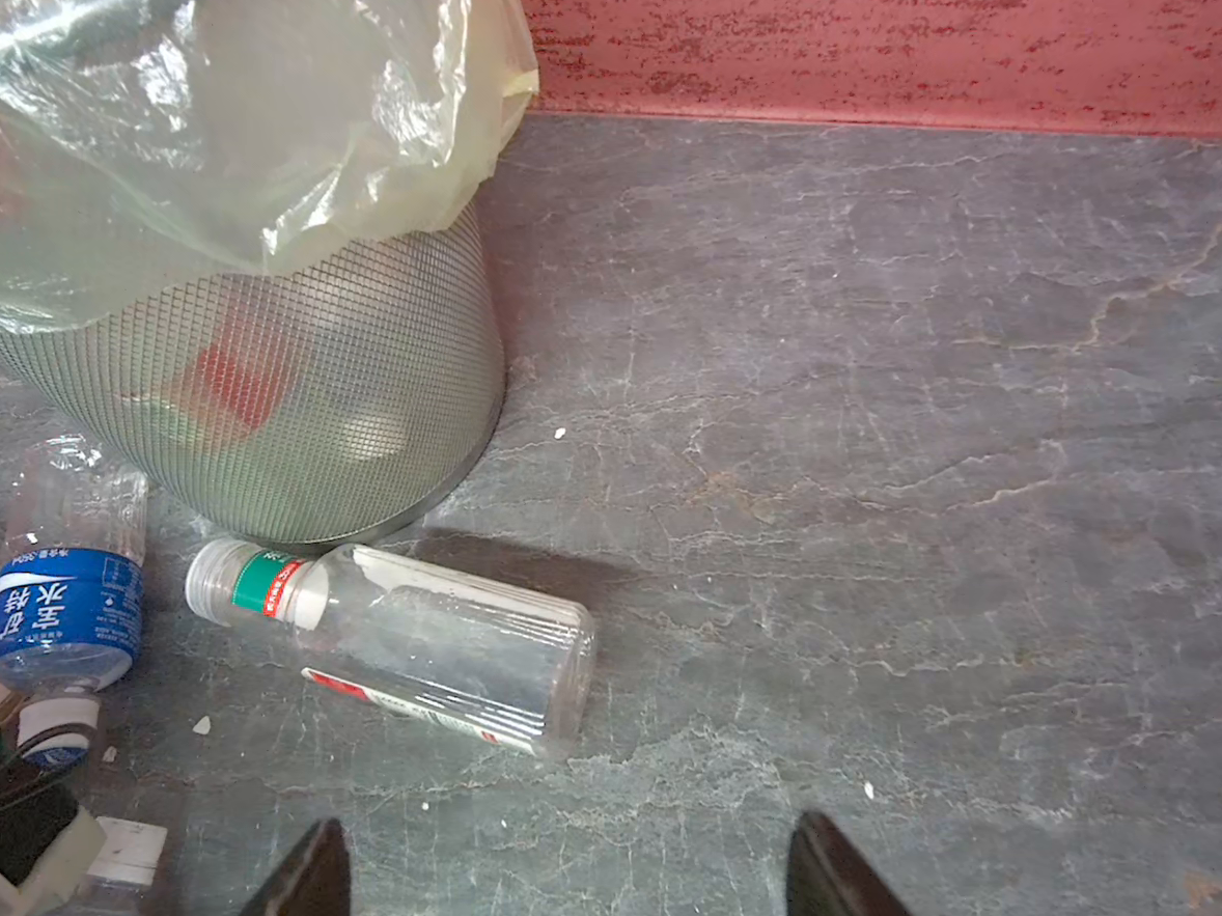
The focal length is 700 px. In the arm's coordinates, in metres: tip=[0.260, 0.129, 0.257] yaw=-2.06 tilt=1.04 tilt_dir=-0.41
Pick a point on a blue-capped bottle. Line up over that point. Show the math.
Blue-capped bottle: at (76, 530)
Where the gripper would land: (632, 907)
Offset right in the image ≈ -0.275 m
Offset up in the image ≈ 0.159 m
Image right, in the arm's axes = (cos(yaw), sin(yaw)) = (cos(-2.06), sin(-2.06)) = (-0.470, -0.883)
Image up, in the arm's axes = (-sin(yaw), cos(yaw)) = (0.883, -0.470)
Move = offset right × image right + offset up × image up = -0.275 × (-0.470, -0.883) + 0.159 × (0.883, -0.470) = (0.270, 0.168) m
New position = tip + move = (0.260, 0.129) + (0.270, 0.168) = (0.530, 0.297) m
Distance to move = √(0.270² + 0.168²) = 0.318 m
Lined up to begin with (within 0.02 m)? 0.318 ≥ 0.02, so no
